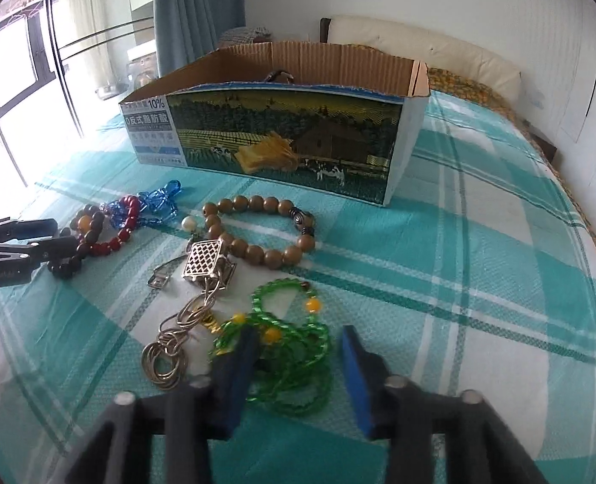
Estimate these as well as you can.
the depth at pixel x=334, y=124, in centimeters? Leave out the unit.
15.6
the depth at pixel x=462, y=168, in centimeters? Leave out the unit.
23.5
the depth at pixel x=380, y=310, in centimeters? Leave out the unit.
13.3
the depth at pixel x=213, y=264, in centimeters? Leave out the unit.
13.8
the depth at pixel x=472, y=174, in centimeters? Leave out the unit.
22.8
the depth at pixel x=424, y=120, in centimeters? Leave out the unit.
32.1
